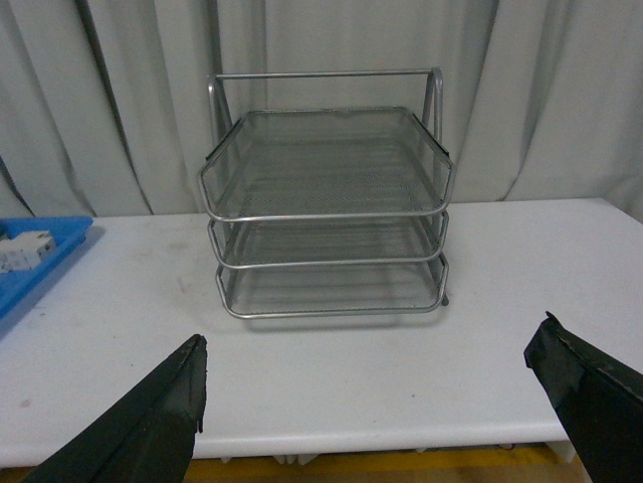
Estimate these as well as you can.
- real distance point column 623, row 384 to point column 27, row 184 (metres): 0.881
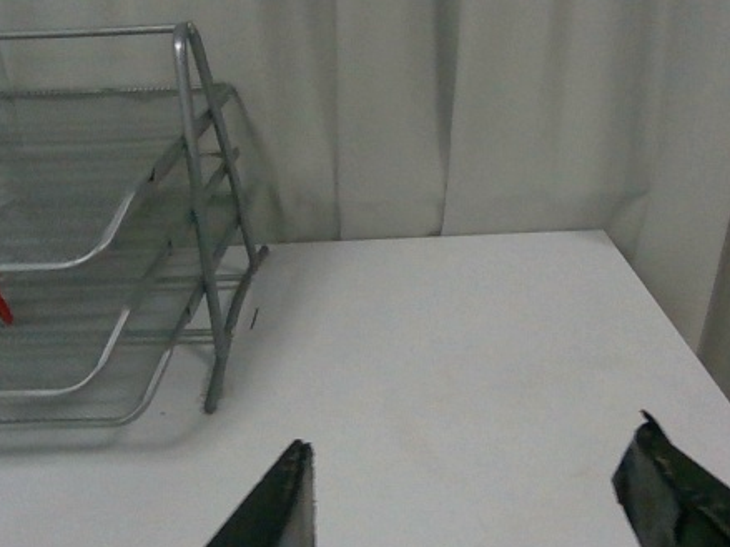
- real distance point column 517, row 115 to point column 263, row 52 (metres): 0.276
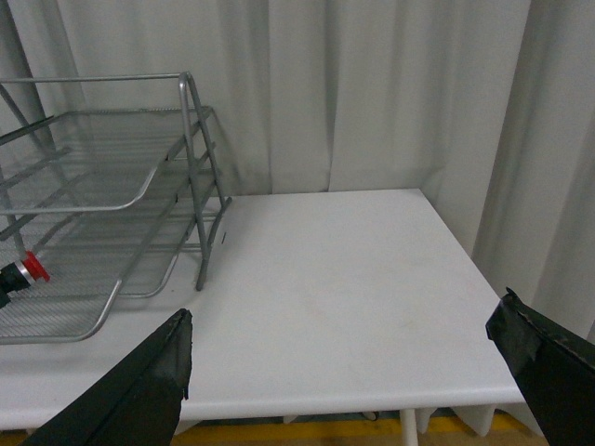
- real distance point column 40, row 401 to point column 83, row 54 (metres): 0.545
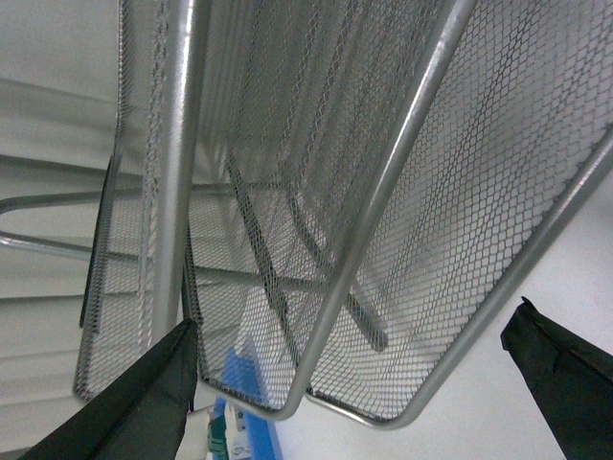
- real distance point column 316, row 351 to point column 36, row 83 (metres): 0.403
